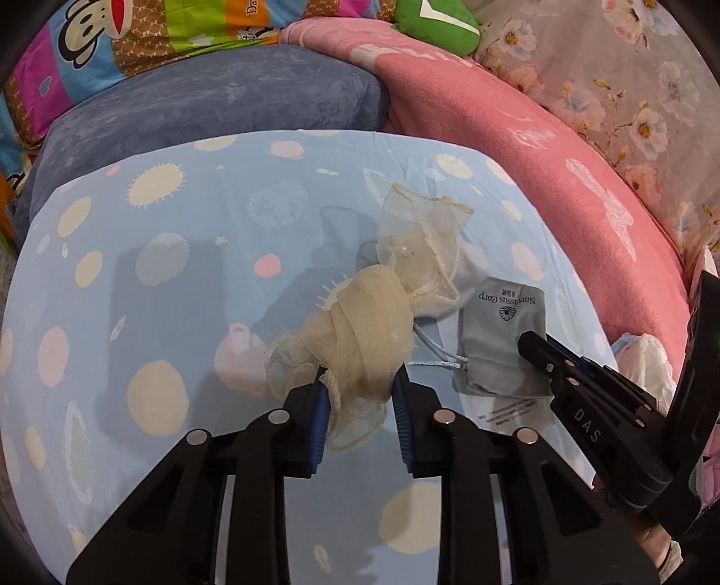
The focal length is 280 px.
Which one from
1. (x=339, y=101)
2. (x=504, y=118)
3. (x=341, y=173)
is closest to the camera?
(x=341, y=173)

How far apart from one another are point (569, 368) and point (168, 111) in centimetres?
52.1

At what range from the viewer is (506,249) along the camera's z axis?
0.833 ft

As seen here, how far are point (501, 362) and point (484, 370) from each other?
1.4 cm

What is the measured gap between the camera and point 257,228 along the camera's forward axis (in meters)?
0.20

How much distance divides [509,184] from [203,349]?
411mm

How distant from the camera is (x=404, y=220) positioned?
143 millimetres

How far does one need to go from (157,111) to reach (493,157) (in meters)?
0.54

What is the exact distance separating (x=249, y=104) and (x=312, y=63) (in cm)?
24.7

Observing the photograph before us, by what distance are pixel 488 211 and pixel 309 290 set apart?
22.0cm

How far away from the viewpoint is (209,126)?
30.4 centimetres

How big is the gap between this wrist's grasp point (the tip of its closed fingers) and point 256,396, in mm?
64

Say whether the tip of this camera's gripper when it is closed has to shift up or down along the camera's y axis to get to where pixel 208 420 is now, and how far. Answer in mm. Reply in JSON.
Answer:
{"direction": "down", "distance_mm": 37}

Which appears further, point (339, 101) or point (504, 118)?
point (339, 101)

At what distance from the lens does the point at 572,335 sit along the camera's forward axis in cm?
22.5

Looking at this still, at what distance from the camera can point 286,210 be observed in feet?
0.69

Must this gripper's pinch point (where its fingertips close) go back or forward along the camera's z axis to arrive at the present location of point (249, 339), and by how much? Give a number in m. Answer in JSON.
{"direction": "forward", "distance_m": 0.025}

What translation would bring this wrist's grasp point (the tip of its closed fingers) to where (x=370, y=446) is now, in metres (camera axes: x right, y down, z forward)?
(0.006, 0.054, 0.012)

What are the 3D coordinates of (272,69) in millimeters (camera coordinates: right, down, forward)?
(-182, -458, 410)

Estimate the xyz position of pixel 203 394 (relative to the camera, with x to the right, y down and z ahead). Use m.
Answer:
(-0.090, 0.059, 0.133)

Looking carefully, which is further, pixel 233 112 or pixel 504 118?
pixel 504 118

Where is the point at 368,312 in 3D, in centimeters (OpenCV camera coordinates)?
(0.3, 0.8, 11.0)

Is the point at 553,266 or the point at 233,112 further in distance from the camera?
the point at 233,112

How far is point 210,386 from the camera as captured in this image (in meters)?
0.14

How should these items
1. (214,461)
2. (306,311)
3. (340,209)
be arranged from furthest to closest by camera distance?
(340,209) > (306,311) > (214,461)

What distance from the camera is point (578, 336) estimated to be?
0.744ft

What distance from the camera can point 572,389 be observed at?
99 mm
